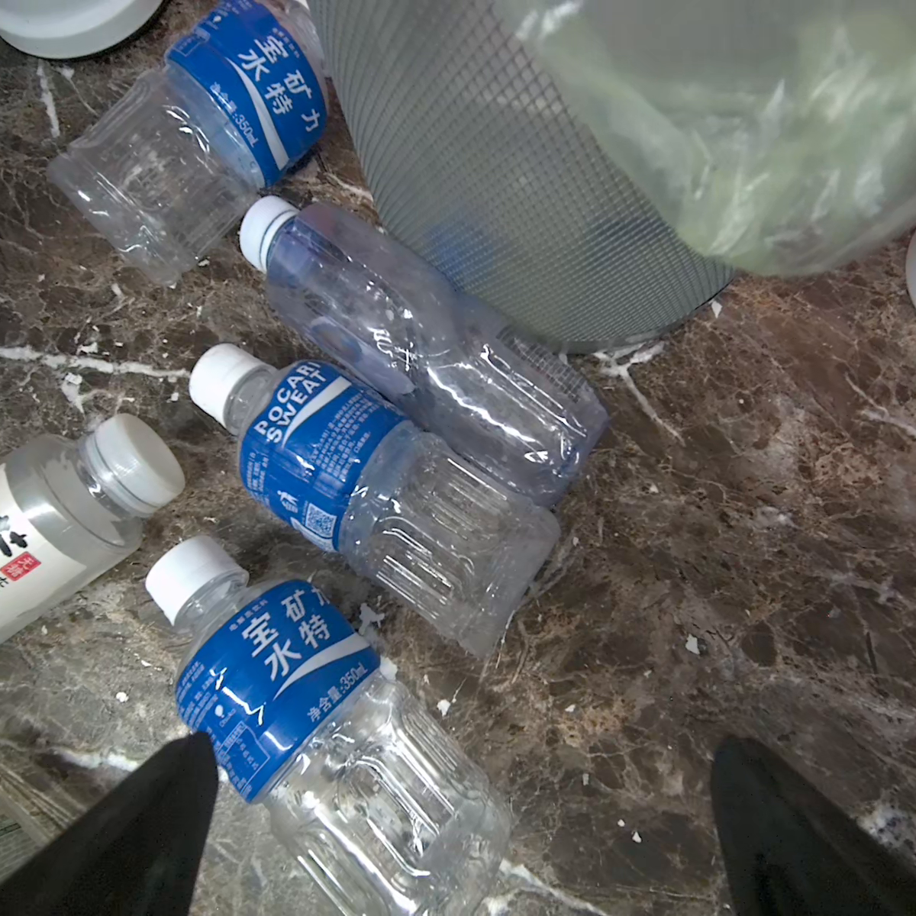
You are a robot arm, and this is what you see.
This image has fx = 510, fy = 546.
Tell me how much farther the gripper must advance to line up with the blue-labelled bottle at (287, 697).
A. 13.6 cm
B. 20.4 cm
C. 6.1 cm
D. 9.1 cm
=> C
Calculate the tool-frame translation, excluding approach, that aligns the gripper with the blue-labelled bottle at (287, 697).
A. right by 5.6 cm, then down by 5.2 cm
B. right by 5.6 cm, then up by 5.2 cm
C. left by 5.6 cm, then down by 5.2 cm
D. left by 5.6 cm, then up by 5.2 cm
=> C
